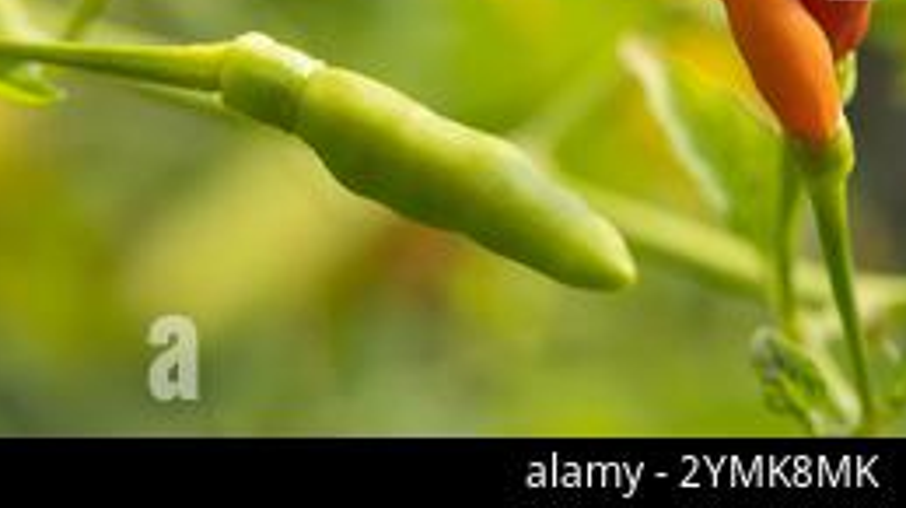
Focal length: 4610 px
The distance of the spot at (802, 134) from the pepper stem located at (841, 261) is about 1.2 cm.
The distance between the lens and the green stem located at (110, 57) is 33.8 cm.
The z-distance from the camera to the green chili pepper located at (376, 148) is 32.9 cm.
